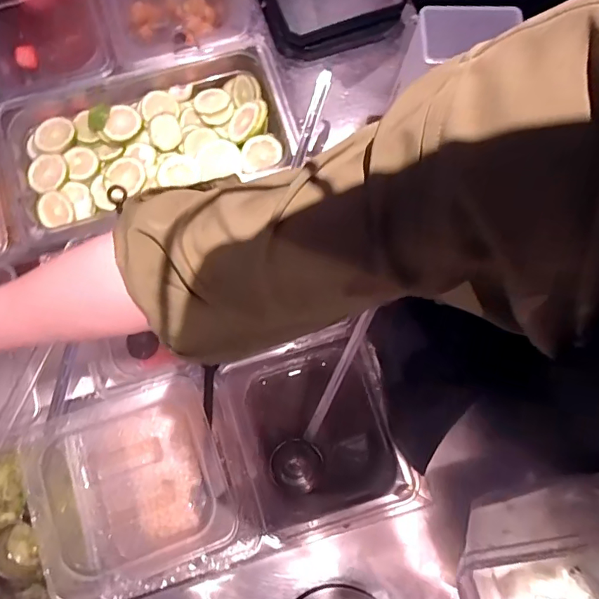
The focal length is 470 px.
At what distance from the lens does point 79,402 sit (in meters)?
0.451

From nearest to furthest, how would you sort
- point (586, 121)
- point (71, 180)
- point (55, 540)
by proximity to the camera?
point (586, 121) < point (55, 540) < point (71, 180)

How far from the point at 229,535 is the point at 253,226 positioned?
328 millimetres

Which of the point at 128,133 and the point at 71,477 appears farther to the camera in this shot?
the point at 128,133

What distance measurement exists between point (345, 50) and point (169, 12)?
0.235 m

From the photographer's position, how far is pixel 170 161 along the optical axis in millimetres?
515

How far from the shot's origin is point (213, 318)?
10.60 inches

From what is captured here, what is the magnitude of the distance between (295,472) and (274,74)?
447 millimetres

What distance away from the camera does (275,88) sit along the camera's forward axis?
0.526 meters

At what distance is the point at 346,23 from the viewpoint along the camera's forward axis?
0.522m

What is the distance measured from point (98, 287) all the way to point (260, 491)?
0.272 meters

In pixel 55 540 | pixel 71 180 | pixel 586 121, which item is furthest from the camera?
pixel 71 180

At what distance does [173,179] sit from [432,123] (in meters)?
0.378

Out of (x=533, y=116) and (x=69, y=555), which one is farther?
(x=69, y=555)

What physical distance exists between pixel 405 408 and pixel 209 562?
0.759 feet

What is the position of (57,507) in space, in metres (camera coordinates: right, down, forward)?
(-0.223, 0.191, 0.422)

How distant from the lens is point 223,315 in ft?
0.879

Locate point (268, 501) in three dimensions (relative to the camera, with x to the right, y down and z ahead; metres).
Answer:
(-0.032, 0.198, 0.466)

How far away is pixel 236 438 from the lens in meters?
0.476

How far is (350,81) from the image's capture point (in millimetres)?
538

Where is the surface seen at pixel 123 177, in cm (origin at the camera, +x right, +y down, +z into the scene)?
(-19.4, -13.4, 49.8)

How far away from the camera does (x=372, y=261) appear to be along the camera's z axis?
0.215m

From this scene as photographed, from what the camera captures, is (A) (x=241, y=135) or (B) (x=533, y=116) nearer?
(B) (x=533, y=116)
